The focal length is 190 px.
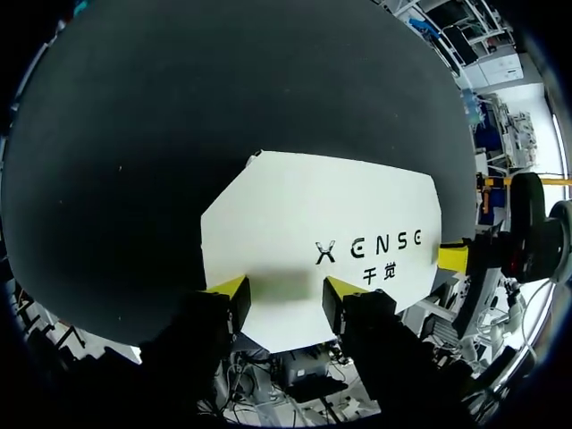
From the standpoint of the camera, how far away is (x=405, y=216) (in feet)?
0.480

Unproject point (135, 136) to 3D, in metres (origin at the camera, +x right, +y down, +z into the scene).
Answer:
(-0.130, -0.063, 0.113)

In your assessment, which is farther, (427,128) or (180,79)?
(427,128)

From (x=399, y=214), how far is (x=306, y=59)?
18.7 centimetres

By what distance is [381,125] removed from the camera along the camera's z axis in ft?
0.626

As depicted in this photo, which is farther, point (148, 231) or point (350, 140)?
point (350, 140)

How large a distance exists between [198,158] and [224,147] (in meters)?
0.023

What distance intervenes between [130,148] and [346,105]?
0.215 m

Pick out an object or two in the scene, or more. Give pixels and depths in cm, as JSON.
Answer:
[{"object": "box", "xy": [313, 233], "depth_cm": 12.2}]

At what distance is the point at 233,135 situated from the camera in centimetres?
14.1

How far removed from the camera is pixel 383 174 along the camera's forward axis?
5.51 inches

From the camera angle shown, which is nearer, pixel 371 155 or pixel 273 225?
pixel 273 225

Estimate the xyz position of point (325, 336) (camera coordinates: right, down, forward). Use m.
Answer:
(0.031, 0.102, 0.125)

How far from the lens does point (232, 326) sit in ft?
0.240

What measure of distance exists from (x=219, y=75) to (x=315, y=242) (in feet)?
0.544

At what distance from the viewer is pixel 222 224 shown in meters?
0.107

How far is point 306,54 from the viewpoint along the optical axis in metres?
0.157

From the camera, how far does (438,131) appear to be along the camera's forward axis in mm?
245
